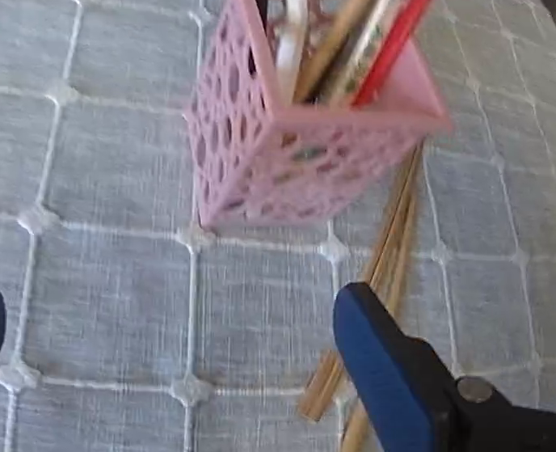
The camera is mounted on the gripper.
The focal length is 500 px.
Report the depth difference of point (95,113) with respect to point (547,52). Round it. -0.20 m
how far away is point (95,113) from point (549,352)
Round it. 0.31 m
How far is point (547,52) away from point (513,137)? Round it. 0.16 m
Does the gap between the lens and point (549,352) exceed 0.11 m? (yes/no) yes
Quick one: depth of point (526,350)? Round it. 0.28 m
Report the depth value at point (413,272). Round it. 0.26 m
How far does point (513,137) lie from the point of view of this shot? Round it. 0.35 m
